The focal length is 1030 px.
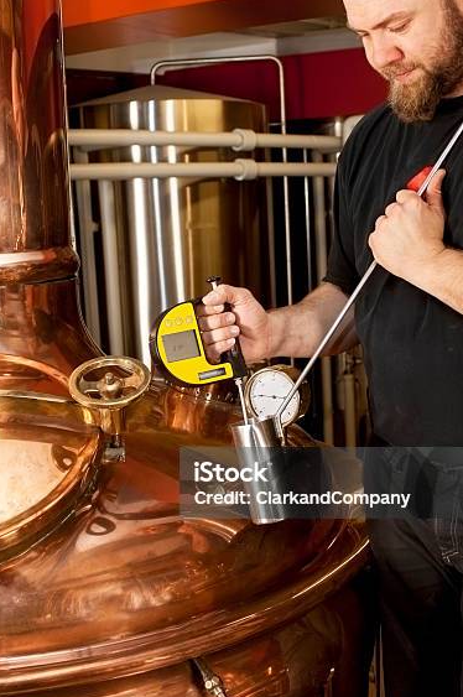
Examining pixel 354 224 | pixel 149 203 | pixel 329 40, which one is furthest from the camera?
pixel 329 40

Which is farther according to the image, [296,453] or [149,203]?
[149,203]

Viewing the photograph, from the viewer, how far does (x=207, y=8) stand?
1978 millimetres

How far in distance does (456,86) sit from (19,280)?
65 centimetres

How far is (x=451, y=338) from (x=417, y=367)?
6 cm

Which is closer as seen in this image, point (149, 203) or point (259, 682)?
point (259, 682)

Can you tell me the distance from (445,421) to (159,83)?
2189mm

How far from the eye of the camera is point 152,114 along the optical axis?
2461mm

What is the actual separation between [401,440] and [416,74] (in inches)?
19.5

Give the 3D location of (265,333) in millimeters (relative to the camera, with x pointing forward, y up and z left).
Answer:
(1617, 23, -54)

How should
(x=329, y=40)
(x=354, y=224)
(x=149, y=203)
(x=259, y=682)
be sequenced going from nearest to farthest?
1. (x=259, y=682)
2. (x=354, y=224)
3. (x=149, y=203)
4. (x=329, y=40)

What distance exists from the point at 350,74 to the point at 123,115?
95cm

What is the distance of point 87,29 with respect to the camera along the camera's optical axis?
2142mm

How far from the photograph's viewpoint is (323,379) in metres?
3.22

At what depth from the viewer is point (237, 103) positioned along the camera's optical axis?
2583mm

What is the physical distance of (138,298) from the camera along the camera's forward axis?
2.45m

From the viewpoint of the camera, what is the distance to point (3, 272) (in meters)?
1.41

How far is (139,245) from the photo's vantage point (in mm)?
2443

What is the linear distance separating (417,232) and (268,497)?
392 mm

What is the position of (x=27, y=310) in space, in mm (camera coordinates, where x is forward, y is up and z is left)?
(1453, 54, 287)

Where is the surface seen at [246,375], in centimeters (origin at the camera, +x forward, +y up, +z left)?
(148, -4, -2)

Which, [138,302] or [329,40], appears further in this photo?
[329,40]

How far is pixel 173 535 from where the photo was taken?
131cm
